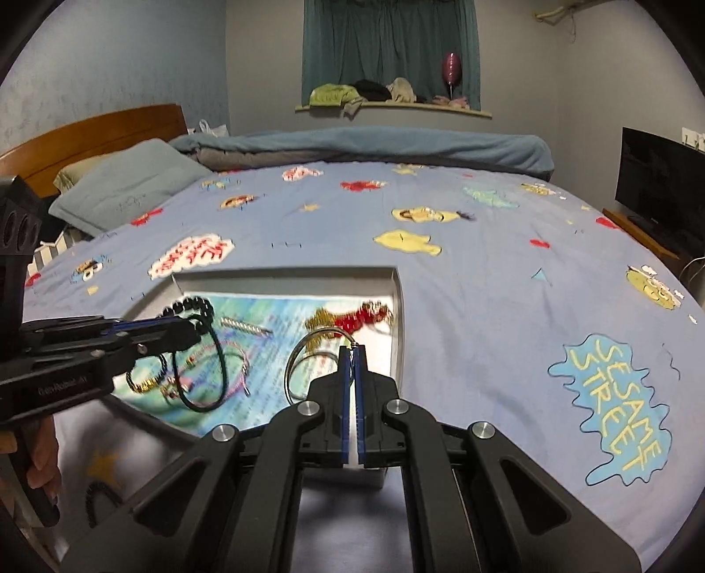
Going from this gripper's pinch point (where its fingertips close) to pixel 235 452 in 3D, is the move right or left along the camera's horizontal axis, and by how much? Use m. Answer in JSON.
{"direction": "left", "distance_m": 0.033}

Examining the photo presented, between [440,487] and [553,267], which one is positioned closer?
[440,487]

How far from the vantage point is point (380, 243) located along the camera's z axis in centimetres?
38.9

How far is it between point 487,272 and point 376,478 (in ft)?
0.89

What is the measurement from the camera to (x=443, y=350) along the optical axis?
0.689 ft

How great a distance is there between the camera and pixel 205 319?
0.26 metres

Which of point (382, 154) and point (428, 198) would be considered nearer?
point (428, 198)

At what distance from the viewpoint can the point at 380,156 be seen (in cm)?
100.9

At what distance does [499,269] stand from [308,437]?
32.4cm

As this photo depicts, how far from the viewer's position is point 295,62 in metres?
1.65

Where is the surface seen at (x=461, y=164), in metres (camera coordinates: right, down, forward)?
(0.450, -0.499, 0.936)

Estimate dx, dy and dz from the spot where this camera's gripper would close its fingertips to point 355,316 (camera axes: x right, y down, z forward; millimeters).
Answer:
(5, -12, 119)

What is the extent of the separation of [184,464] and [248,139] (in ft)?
4.44

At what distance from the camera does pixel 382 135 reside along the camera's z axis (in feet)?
3.28

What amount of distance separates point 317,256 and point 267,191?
46.3 centimetres

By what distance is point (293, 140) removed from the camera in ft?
3.42

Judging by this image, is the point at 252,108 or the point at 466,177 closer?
the point at 466,177

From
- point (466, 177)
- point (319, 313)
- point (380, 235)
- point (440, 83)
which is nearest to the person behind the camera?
point (319, 313)

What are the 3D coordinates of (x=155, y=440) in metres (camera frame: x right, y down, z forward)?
(-0.146, 0.114, 0.141)

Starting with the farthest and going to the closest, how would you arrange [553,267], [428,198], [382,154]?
[382,154]
[428,198]
[553,267]

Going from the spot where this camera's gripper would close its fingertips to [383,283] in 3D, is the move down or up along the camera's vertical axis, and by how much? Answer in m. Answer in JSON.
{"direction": "up", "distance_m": 0.042}

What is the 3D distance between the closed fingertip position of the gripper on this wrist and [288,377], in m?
0.09

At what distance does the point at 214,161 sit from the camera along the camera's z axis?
1076 mm

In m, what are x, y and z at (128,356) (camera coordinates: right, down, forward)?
(-0.110, 0.034, 0.099)

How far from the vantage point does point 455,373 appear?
0.19m

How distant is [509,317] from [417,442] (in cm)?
22.2

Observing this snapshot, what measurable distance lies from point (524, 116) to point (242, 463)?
257.5cm
